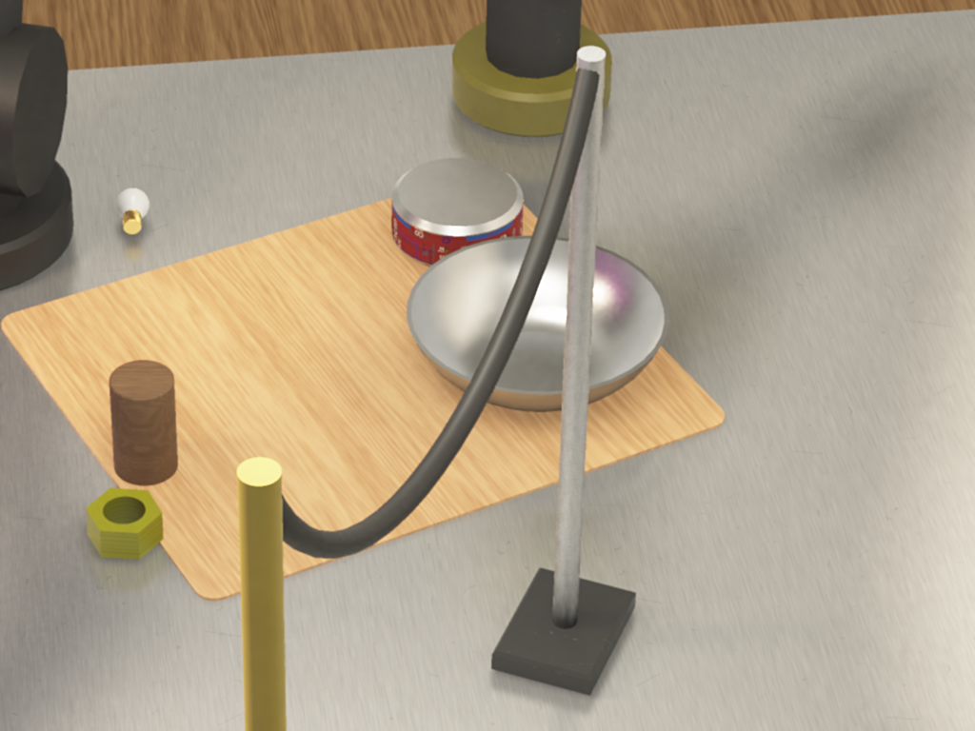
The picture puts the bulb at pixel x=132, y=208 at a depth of 2.26 m.
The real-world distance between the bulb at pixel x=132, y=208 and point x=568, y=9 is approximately 0.32 m.
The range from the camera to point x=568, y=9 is 2.33 m.
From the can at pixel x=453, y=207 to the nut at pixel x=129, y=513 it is 0.33 m.
